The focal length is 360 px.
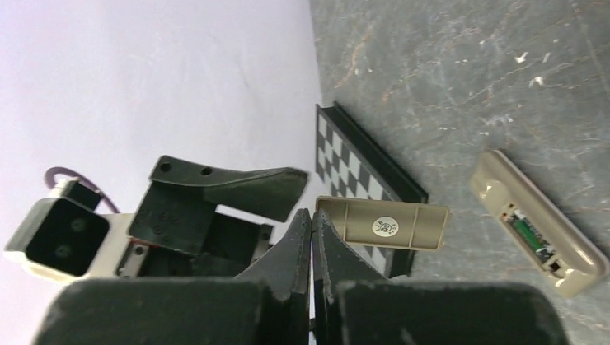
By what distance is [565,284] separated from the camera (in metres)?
0.261

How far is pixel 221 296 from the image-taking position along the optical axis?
3.4cm

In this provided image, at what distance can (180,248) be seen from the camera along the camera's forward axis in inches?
9.29

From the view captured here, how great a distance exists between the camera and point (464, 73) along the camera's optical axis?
13.77 inches

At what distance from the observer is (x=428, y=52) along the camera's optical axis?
1.305ft

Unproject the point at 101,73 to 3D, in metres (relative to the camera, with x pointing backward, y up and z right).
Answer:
(-0.707, 0.194, -0.397)

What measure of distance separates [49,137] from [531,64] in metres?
0.792

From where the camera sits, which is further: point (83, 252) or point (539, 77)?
point (539, 77)

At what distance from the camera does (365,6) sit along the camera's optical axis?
511mm

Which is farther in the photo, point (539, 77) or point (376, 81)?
point (376, 81)

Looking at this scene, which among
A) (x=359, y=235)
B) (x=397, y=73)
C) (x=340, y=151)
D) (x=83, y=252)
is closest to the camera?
(x=359, y=235)

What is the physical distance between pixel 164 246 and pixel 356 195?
387mm

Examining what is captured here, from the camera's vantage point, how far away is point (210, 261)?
24.0cm

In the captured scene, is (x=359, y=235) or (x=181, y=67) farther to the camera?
(x=181, y=67)

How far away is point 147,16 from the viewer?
71.5 cm

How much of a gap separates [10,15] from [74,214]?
2.137 ft

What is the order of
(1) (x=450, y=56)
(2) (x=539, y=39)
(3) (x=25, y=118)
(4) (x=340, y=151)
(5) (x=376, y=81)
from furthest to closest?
1. (3) (x=25, y=118)
2. (4) (x=340, y=151)
3. (5) (x=376, y=81)
4. (1) (x=450, y=56)
5. (2) (x=539, y=39)

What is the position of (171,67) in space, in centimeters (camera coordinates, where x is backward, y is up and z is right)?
(-74.1, 21.5, -27.5)

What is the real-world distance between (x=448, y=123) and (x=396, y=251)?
7.69 inches

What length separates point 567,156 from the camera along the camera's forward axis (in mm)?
262

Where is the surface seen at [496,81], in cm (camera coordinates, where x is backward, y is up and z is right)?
(-31.3, 8.1, 17.2)

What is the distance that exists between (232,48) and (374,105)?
1.260 feet

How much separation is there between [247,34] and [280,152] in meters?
0.266
